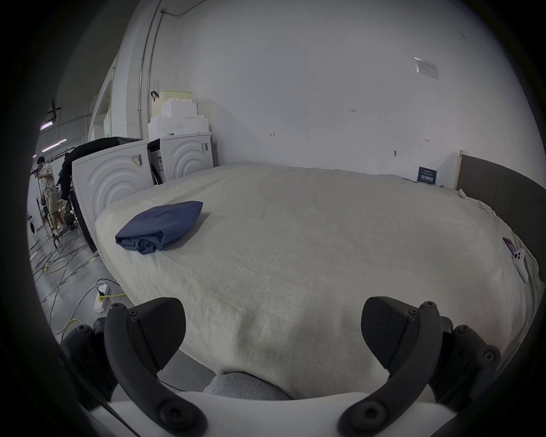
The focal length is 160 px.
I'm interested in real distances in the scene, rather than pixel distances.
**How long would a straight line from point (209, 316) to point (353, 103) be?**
approximately 135.7 centimetres

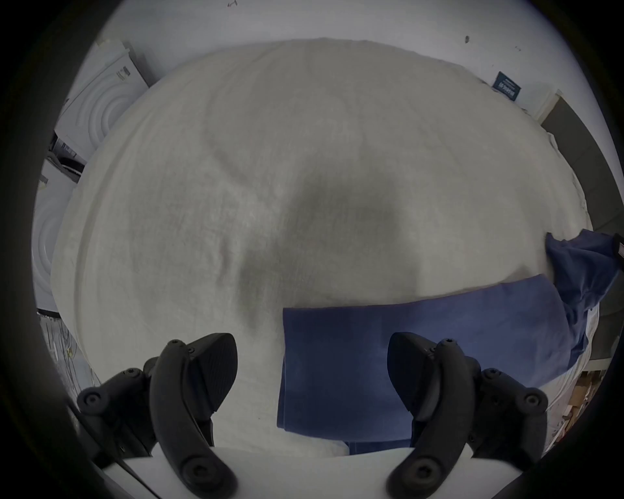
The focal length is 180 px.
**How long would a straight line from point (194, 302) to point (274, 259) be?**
approximately 8.2 centimetres

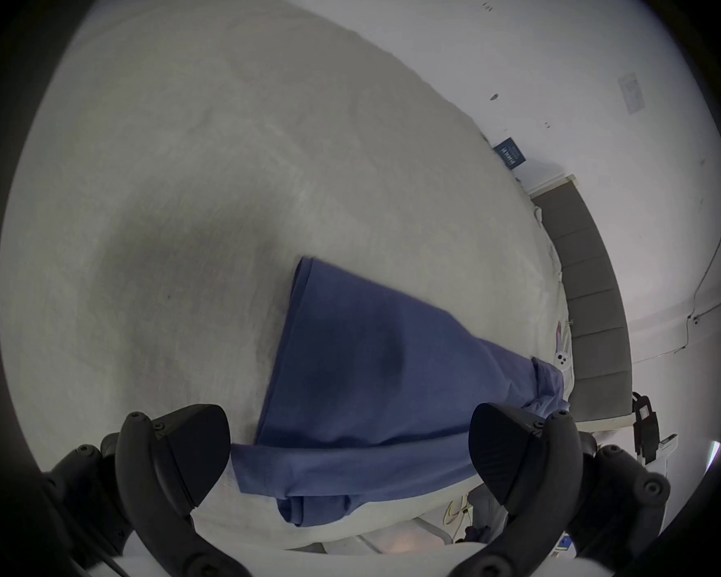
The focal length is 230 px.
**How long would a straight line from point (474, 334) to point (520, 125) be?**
approximately 114.1 centimetres

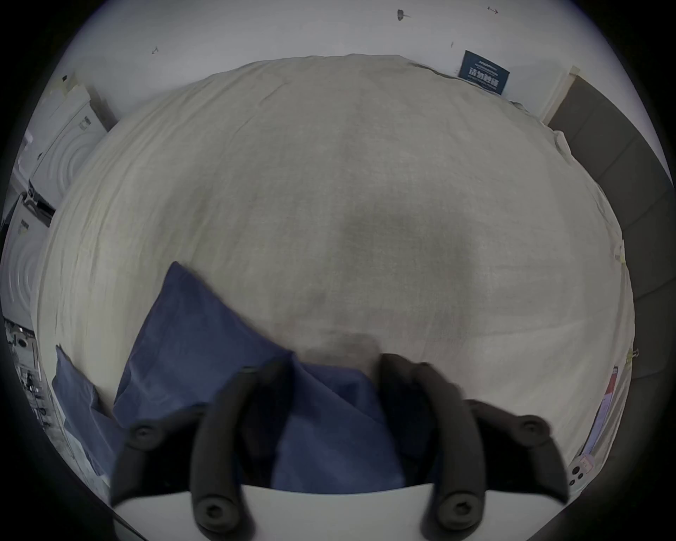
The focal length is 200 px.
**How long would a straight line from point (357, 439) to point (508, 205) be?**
approximately 22.6 centimetres

